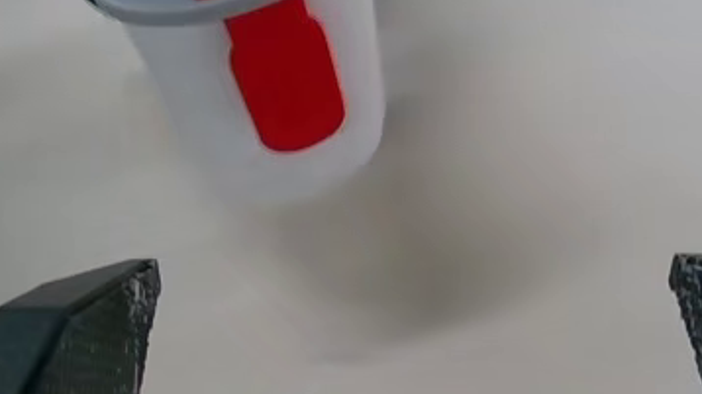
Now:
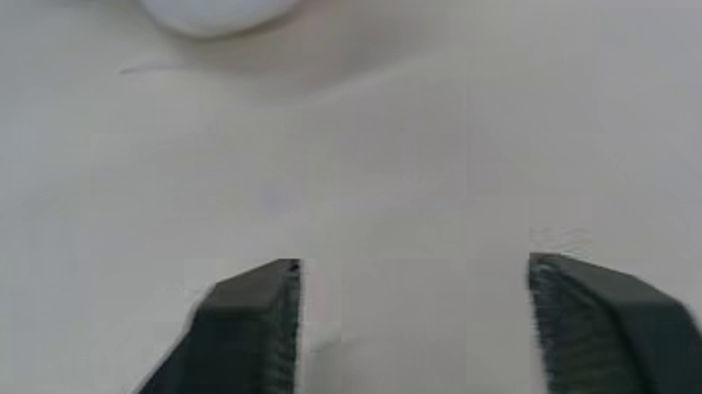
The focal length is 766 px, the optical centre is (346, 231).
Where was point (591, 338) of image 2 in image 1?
on the gripper
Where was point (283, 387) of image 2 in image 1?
on the gripper
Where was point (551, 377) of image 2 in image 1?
on the gripper
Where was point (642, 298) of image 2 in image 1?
on the gripper
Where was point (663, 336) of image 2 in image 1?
on the gripper
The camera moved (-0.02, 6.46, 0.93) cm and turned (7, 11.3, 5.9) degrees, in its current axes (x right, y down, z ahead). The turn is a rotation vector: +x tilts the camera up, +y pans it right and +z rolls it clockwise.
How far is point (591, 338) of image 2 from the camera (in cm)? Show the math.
Same point in image 1: it moves with the camera, so can't triangulate
Estimated depth ≈ 7.8 cm
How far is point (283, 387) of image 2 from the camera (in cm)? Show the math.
Same point in image 1: it moves with the camera, so can't triangulate
Estimated depth ≈ 8.2 cm
